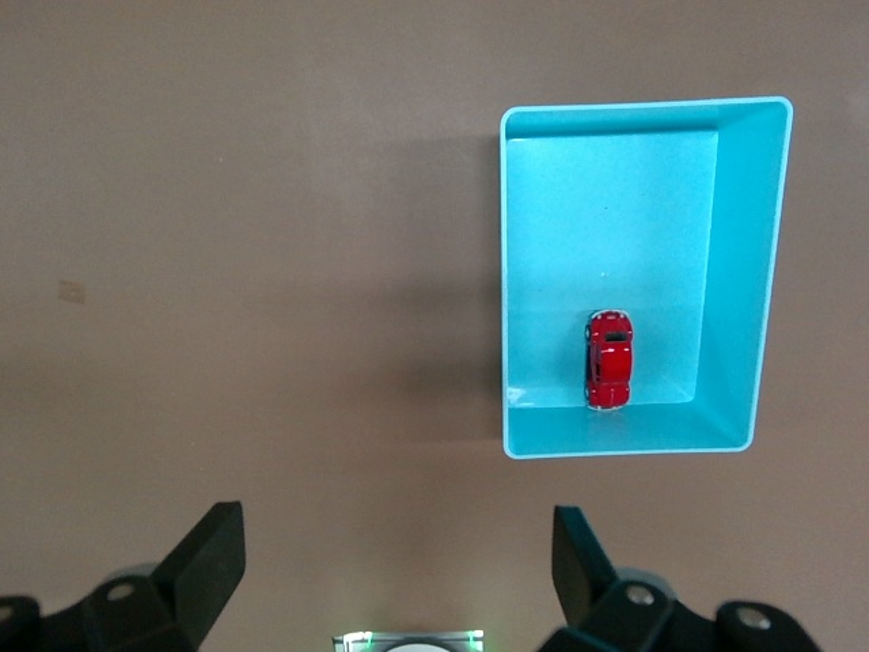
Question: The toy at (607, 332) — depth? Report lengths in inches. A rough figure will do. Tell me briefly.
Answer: Approximately 22 inches.

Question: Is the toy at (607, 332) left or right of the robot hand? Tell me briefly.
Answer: Right for the toy at (607, 332).

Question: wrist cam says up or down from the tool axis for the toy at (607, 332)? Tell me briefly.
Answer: Needs to go up.

